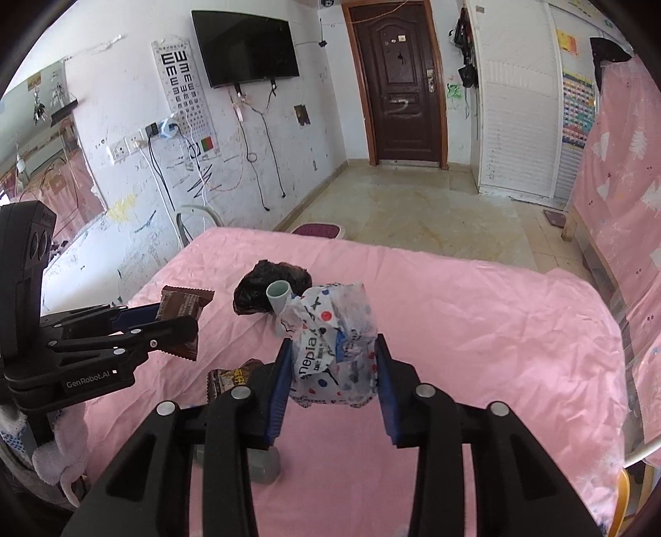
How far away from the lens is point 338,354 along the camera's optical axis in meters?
0.105

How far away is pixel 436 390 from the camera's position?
0.245ft

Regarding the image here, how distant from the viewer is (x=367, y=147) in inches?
103.58

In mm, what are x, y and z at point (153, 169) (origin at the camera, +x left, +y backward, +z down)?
(794, -843, -500)

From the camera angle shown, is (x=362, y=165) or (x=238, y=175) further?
(x=362, y=165)

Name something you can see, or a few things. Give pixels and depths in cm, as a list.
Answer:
- grey cylinder (265, 465): 11.3 cm
- crumpled white printed tissue pack (337, 335): 10.3 cm

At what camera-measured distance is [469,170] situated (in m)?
2.310

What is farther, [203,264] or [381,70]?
[381,70]

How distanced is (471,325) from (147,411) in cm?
29.5

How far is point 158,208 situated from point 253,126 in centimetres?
84.3

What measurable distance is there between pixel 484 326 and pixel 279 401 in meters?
0.175

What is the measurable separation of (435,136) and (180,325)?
9.554 feet

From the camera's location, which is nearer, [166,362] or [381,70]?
[166,362]

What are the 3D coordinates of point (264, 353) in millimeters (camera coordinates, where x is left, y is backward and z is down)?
(56, -203, 61)

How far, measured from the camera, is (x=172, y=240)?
3.411ft

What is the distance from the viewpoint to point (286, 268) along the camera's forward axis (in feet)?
0.718

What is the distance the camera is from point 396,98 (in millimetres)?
2137

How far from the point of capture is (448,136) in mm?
2178
